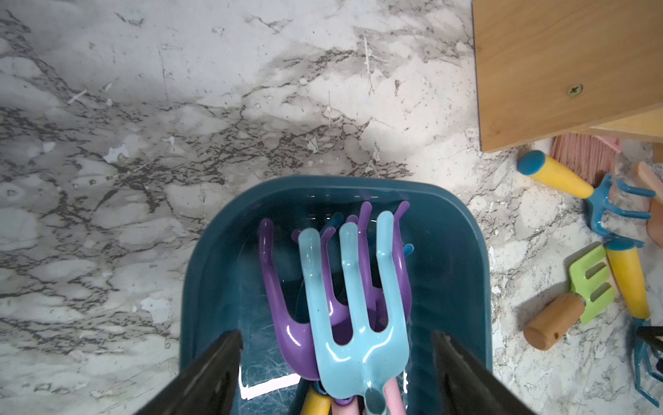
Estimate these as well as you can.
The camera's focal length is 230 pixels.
- measured depth of the light blue fork seen at (353, 323): 5.0in
- depth of pixel (271, 381): 6.2in
- sensor-to-pixel (312, 261) distance: 4.9in
- pixel (474, 131) camera depth: 9.2in
